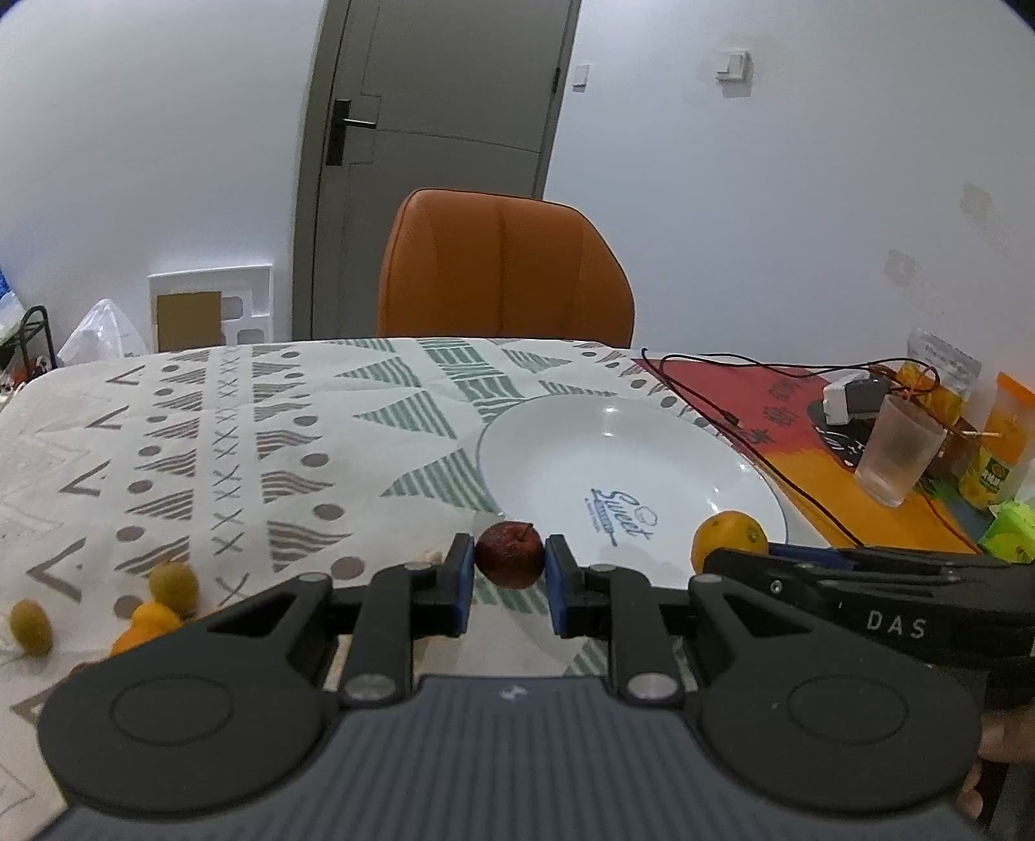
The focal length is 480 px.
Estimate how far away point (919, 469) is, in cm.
37.7
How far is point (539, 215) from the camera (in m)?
0.814
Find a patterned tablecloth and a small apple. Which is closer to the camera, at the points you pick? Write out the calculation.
Patterned tablecloth: at (227, 440), depth ≈ 30.3 cm
Small apple: at (510, 555), depth ≈ 13.7 cm
Depths: 13.7 < 30.3
Closer to the camera: small apple
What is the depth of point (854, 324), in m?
0.719
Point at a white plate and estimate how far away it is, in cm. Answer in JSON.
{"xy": [583, 447], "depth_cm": 36.3}
